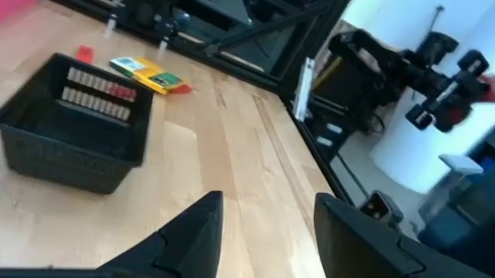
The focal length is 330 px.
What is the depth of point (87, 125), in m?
0.371
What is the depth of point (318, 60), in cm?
83.5
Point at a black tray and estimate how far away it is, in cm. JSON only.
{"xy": [72, 124], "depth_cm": 36.0}
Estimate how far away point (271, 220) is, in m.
0.394
